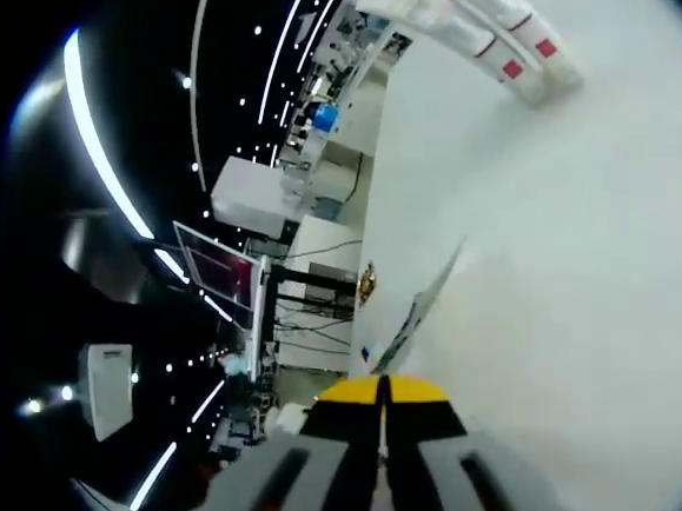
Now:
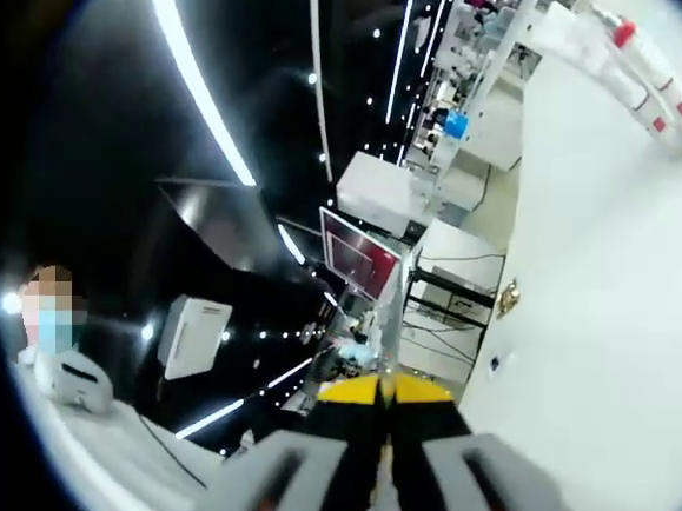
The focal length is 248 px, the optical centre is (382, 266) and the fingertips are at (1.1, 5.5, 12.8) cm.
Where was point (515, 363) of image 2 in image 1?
[383, 347]
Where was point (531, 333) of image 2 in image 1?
[392, 316]
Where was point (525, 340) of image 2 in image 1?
[390, 322]
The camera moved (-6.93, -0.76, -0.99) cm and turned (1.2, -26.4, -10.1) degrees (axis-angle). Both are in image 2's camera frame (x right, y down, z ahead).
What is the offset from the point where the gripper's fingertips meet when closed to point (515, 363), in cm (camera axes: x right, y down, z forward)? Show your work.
In image 1: (383, 347)
Lens distortion: too large to triangulate
Depth: about 30.2 cm
Right of the camera: about 19.3 cm
Down from the camera: about 14.1 cm
Offset = (right, down, depth) - fingertips = (19.3, 14.1, 30.2) - (1.1, 5.5, 12.8) = (18.2, 8.6, 17.4) cm
If I closed now, would that point be between the fingertips? no
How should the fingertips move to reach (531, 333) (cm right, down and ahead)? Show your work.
In image 1: (392, 316)
Lens distortion: too large to triangulate
Depth: about 29.6 cm
Right of the camera: about 21.2 cm
Down from the camera: about 9.6 cm
Offset = (right, down, depth) - fingertips = (21.2, 9.6, 29.6) - (1.1, 5.5, 12.8) = (20.1, 4.1, 16.8) cm
If I closed now, would that point be between the fingertips? no
